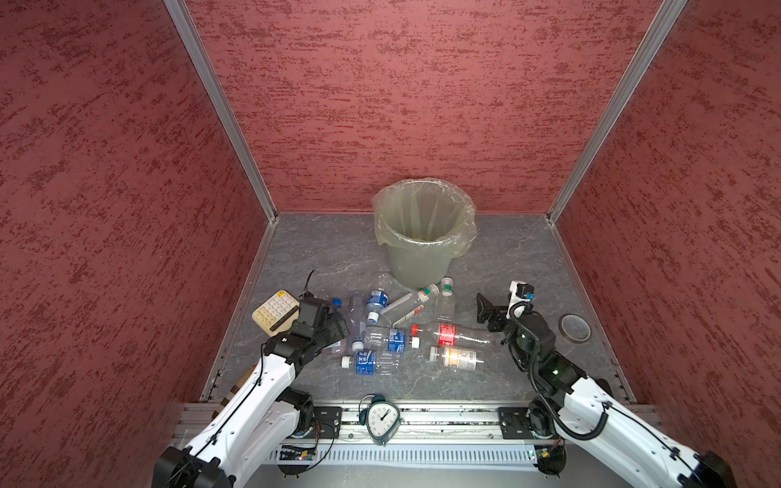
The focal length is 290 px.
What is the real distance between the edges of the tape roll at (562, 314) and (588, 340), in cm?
9.7
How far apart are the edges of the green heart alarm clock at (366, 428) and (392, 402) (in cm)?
8.4
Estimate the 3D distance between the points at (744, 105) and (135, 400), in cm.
138.7
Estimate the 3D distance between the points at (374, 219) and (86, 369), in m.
0.661
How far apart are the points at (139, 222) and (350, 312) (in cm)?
56.0
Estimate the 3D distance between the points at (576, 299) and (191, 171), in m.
1.245
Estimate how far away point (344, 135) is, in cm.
98.2
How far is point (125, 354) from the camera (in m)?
0.610
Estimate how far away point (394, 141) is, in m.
0.998
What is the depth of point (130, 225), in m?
0.618
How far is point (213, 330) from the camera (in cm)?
91.0
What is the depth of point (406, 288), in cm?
101.4
